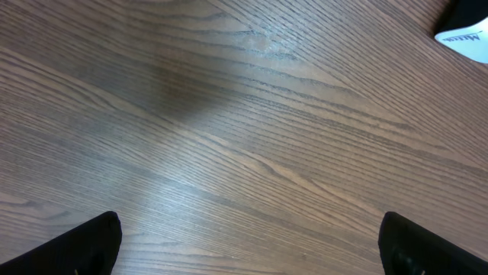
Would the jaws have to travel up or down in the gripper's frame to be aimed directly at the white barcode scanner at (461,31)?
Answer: Move the gripper up.
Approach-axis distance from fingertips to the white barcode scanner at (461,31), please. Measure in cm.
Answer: Around 18.7 centimeters to go.
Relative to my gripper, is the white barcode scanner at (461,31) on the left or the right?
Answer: I'd say right.
